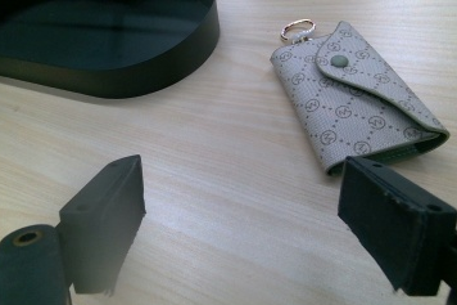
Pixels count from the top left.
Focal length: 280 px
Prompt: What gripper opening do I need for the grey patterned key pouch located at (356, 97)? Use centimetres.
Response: 6.6 centimeters

